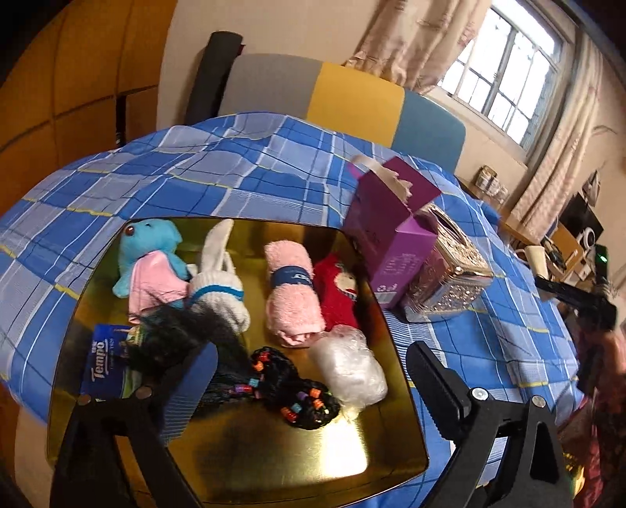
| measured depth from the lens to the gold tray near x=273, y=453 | 0.149 m. |
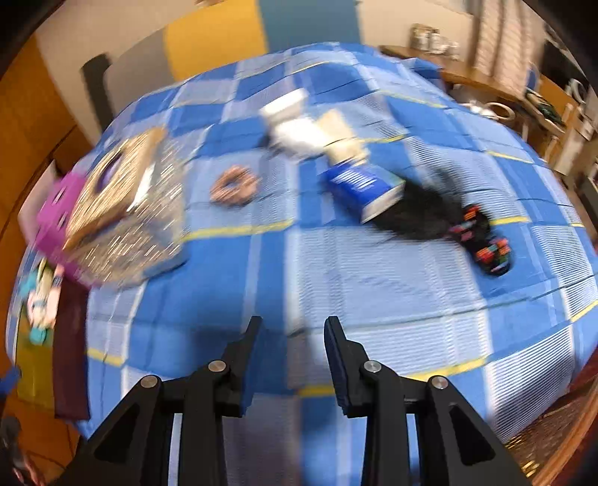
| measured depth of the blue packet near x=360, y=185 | 0.212 m. |
